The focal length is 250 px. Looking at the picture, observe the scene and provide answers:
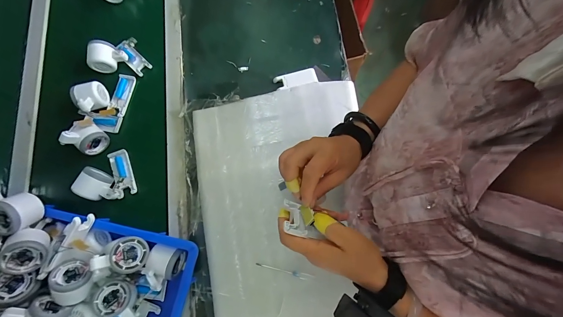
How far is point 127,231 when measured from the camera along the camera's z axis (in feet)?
1.542

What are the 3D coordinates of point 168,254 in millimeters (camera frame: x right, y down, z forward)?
(-209, 176, 470)

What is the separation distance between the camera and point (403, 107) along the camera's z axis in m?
0.282

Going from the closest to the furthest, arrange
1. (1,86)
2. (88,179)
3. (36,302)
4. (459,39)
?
1. (459,39)
2. (36,302)
3. (88,179)
4. (1,86)

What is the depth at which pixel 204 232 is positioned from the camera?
531mm

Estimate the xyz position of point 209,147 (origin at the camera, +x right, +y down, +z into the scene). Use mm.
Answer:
(-158, -24, 559)

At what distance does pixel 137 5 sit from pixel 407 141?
76.9cm

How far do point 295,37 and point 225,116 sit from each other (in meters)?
0.268

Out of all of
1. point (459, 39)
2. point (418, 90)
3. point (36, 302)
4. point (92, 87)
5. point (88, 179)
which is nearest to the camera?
point (459, 39)

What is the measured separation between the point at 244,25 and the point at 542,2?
2.010 feet

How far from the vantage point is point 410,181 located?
11.09 inches

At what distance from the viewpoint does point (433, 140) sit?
0.873ft

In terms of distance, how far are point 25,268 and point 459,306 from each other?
0.621 m

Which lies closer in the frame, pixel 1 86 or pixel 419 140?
pixel 419 140

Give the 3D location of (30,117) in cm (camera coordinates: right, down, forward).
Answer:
(-58.8, -9.7, 59.6)

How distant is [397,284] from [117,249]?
0.429 metres

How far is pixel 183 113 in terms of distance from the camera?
59.0 centimetres

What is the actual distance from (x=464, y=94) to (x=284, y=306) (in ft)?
1.528

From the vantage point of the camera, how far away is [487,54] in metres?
0.217

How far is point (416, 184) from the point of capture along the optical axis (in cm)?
27.6

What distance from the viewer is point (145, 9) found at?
69.3 cm

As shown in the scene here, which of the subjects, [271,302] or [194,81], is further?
[194,81]

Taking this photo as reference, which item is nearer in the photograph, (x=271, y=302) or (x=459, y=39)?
(x=459, y=39)
